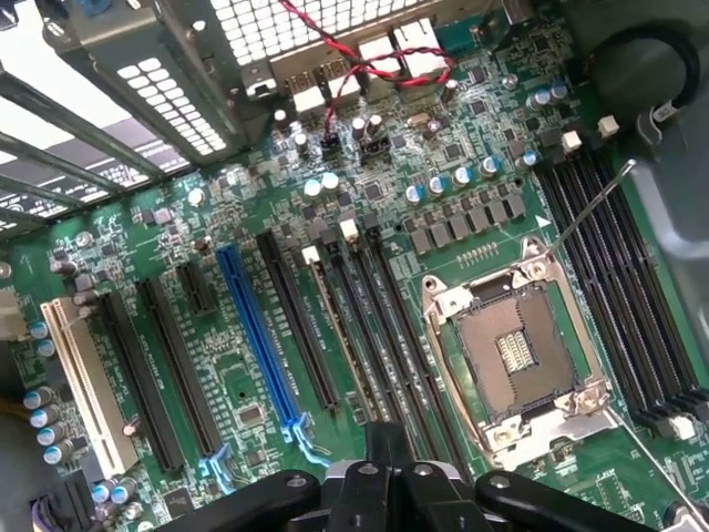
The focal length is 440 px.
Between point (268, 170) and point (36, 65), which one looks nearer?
point (36, 65)

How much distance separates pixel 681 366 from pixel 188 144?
0.865 ft

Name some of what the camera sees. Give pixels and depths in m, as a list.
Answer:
- open CPU socket (515, 355): 0.223 m
- ram (347, 341): 0.217 m

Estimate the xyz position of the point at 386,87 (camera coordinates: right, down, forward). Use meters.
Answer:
(0.016, -0.090, 0.212)

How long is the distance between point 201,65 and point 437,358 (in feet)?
0.542

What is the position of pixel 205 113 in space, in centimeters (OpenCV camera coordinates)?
(-5.7, -6.1, 16.8)

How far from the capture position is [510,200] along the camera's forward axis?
0.715 ft

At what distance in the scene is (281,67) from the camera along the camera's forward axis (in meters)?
0.193

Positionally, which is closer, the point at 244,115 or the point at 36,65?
the point at 36,65

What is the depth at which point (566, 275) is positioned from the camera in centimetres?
22.5

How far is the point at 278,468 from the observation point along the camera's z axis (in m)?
0.216

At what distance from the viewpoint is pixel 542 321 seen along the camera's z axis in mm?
222

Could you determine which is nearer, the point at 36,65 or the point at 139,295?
the point at 36,65

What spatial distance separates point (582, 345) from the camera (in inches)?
8.80

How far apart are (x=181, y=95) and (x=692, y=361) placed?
0.883ft

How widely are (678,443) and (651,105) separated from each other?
0.172m

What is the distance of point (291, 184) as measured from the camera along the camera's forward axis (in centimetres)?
22.1

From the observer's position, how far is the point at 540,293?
0.222m
